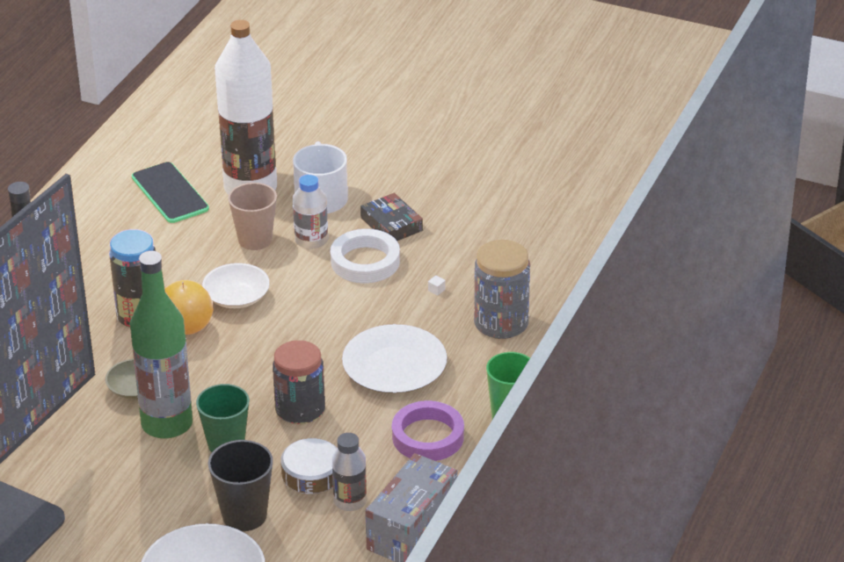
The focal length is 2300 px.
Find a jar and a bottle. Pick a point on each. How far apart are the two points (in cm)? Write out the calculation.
Jar: pixel (502, 289), depth ≈ 341.1 cm
Bottle: pixel (349, 473), depth ≈ 314.4 cm
Offset in the image plane ≈ 33.4 cm
Depth offset = 341.1 − 314.4 = 26.7 cm
Distance = √(offset in the image plane² + depth offset²) = √(33.4² + 26.7²) = 42.8 cm
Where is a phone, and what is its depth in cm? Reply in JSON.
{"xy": [170, 192], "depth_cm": 376.4}
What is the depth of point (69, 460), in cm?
327.3
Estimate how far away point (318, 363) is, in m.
3.281
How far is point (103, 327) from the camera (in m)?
3.505
